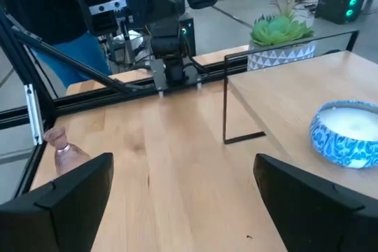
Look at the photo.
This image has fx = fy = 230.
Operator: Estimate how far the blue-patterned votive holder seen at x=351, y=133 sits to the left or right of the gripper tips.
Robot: Right: 14.2 cm
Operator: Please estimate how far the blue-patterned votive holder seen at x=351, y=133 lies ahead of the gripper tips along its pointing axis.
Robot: 7.5 cm
